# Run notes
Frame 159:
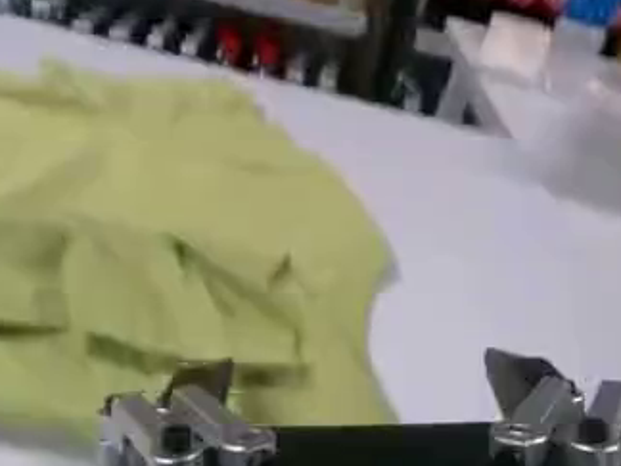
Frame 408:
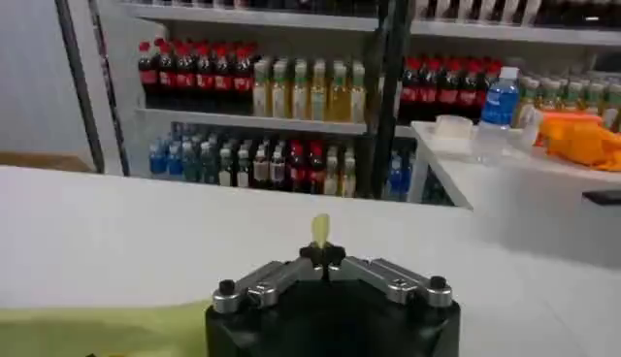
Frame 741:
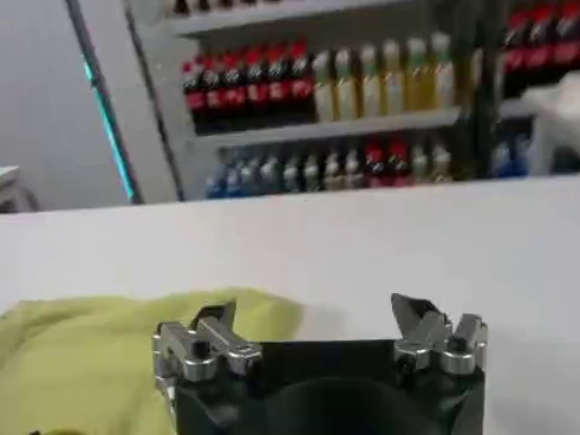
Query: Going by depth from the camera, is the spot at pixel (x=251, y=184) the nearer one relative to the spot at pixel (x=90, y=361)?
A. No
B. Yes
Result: A
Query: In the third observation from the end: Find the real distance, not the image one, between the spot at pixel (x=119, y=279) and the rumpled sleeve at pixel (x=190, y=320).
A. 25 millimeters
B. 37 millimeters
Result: B
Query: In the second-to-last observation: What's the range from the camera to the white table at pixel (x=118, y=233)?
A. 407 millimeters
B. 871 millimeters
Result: A
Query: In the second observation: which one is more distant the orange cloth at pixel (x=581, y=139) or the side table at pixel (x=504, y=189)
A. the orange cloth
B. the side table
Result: A
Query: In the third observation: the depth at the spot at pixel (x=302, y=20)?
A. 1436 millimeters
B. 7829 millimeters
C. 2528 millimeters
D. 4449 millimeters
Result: A
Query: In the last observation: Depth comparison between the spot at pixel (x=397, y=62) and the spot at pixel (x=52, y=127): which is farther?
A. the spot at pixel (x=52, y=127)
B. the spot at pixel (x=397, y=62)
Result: A
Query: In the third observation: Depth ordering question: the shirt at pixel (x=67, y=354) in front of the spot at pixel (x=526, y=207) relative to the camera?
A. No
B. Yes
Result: B
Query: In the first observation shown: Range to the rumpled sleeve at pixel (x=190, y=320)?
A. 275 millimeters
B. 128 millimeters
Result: A
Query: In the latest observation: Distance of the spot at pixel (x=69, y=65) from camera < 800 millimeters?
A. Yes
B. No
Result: B
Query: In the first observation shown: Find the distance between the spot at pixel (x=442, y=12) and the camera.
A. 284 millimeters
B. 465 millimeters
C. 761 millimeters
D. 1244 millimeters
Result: D
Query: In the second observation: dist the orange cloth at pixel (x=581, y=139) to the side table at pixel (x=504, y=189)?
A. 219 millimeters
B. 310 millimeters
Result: B
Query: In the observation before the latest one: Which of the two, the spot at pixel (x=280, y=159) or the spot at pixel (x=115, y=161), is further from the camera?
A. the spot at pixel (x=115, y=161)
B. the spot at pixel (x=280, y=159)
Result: A
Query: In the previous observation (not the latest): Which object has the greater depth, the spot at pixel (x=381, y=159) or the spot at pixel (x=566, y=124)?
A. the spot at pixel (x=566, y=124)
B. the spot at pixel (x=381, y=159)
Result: B
